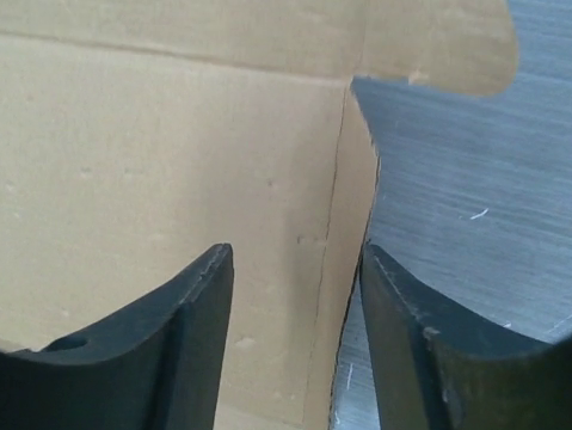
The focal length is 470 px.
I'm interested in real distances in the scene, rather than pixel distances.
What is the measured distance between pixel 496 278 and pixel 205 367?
9.59 inches

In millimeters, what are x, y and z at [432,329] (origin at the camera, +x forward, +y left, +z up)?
(80, -25, -19)

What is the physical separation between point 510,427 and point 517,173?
29.5 centimetres

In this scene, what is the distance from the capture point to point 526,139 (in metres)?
0.313

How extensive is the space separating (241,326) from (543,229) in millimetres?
206

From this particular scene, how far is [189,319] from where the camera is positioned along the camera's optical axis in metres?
0.095

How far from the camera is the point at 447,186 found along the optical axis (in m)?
0.318

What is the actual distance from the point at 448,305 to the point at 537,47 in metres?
0.306

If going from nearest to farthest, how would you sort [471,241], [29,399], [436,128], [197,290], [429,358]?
[29,399]
[429,358]
[197,290]
[471,241]
[436,128]

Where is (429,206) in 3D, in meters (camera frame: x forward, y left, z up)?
(0.318, -0.098, 0.006)

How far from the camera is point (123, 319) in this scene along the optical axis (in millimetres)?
90

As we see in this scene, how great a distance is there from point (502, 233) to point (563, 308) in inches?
2.27

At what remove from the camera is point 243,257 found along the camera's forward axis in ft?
0.706

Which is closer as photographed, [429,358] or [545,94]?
[429,358]

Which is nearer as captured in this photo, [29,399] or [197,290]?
[29,399]

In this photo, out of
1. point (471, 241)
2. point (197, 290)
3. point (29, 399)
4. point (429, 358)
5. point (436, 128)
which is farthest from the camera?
point (436, 128)

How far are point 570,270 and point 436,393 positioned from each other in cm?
27.5

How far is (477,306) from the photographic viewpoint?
0.981 ft

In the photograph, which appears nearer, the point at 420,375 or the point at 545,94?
the point at 420,375

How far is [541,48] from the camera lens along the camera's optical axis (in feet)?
1.057

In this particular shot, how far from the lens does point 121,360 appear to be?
0.207 feet

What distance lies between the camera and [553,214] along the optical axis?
0.300m

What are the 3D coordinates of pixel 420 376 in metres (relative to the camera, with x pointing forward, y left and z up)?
(0.074, -0.021, -0.026)
